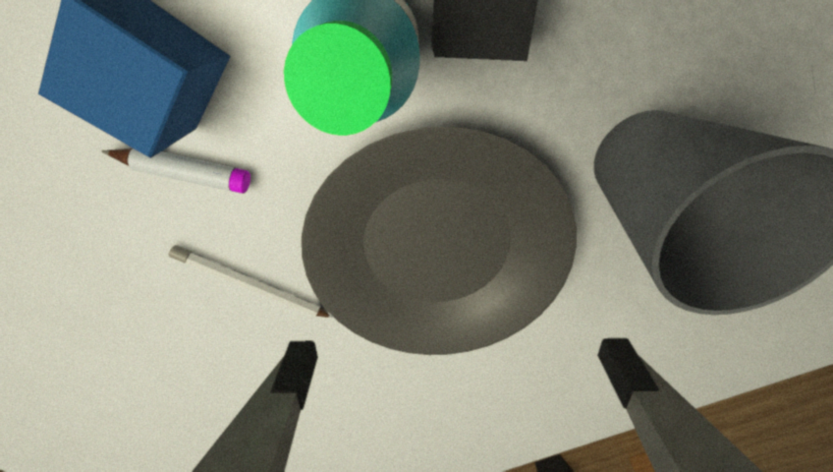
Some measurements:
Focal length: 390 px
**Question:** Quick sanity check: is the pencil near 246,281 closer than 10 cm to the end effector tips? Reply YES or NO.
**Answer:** NO

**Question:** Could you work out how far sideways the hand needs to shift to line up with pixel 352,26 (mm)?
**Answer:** 30 mm to the left

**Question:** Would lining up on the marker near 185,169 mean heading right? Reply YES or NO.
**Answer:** NO

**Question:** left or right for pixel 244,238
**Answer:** left

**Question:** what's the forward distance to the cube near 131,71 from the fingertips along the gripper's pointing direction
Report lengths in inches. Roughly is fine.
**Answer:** about 5 in

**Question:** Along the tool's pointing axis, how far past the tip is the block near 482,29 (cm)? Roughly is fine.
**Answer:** about 13 cm

